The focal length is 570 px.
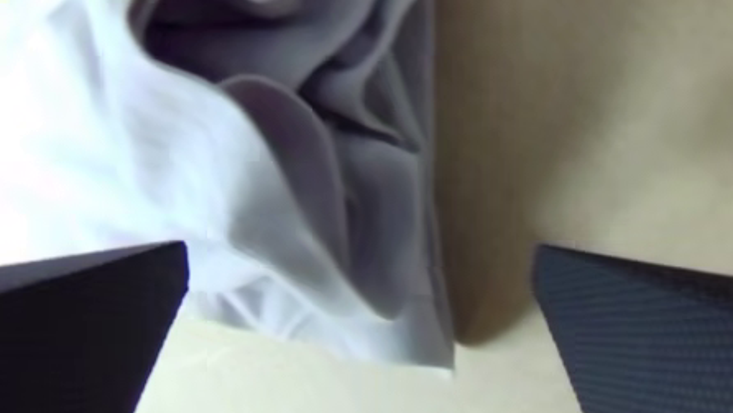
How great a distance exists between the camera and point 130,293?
86mm

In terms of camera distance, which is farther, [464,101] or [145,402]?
[145,402]

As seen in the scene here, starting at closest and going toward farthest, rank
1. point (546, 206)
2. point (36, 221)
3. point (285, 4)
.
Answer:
1. point (285, 4)
2. point (546, 206)
3. point (36, 221)

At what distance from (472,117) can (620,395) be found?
0.10 metres

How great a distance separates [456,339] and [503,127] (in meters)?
0.07

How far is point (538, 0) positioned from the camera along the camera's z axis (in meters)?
0.14

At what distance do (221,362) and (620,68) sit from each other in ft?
0.73

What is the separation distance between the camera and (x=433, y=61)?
0.16 meters

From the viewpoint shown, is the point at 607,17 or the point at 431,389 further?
the point at 431,389

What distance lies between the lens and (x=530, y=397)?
168mm

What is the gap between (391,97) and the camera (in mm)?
136

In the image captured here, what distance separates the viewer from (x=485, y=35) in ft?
0.49

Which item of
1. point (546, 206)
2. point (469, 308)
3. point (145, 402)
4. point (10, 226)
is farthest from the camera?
point (10, 226)

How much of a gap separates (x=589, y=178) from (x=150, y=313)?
0.11 metres

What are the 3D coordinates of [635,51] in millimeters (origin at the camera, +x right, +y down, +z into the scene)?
(68, -37, 127)

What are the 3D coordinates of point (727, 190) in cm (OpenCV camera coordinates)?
(9.0, -0.1, 12.1)

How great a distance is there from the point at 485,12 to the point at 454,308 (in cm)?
9.1

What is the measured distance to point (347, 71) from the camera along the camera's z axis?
0.430ft

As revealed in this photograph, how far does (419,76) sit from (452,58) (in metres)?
0.01

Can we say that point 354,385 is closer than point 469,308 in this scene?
No

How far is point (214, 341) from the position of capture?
26.4 cm

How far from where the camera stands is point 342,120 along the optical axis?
5.27 inches

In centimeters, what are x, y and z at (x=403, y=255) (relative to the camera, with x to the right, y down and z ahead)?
(0.9, 1.2, 14.1)
